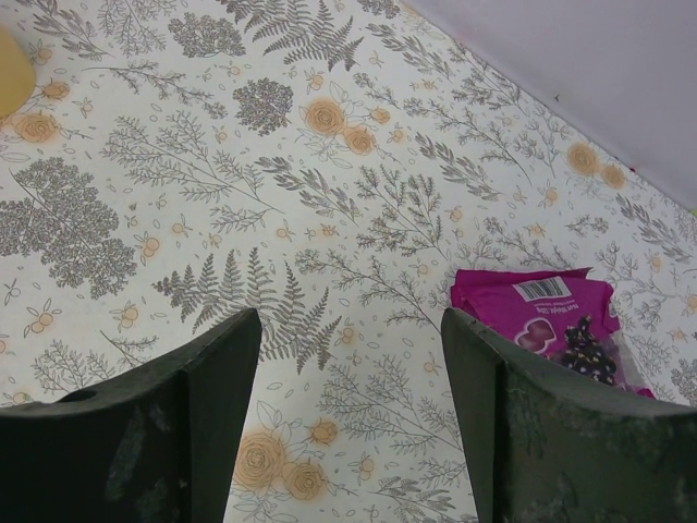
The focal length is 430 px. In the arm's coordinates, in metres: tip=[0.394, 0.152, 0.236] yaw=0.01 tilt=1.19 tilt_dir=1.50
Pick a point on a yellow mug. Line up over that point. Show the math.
Yellow mug: at (17, 76)
Spot straight below the gripper: (297, 369)
Offset right in the image ≈ -0.241 m
Offset up in the image ≈ 0.229 m
Image right, in the arm's axes = (cos(yaw), sin(yaw)) = (cos(0.01), sin(0.01)) = (1.000, 0.010)
Image up, in the arm's axes = (-sin(yaw), cos(yaw)) = (-0.010, 1.000)
Move = offset right × image right + offset up × image up = -0.241 × (1.000, 0.010) + 0.229 × (-0.010, 1.000) = (-0.243, 0.227) m
Target = tip + move = (0.394, 0.152) + (-0.243, 0.227) = (0.151, 0.379) m
Distance to move = √((-0.243)² + 0.227²) = 0.333 m
Lined up before the move (within 0.02 m)? 0.333 ≥ 0.02, so no
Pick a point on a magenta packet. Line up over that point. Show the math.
Magenta packet: at (558, 315)
Spot straight below the gripper: (297, 369)
Offset right in the image ≈ 0.206 m
Offset up in the image ≈ 0.040 m
Image right, in the arm's axes = (cos(yaw), sin(yaw)) = (cos(0.01), sin(0.01)) = (1.000, 0.010)
Image up, in the arm's axes = (-sin(yaw), cos(yaw)) = (-0.010, 1.000)
Move = offset right × image right + offset up × image up = 0.206 × (1.000, 0.010) + 0.040 × (-0.010, 1.000) = (0.206, 0.042) m
Target = tip + move = (0.394, 0.152) + (0.206, 0.042) = (0.600, 0.194) m
Distance to move = √(0.206² + 0.042²) = 0.210 m
Lined up before the move (within 0.02 m)? 0.210 ≥ 0.02, so no
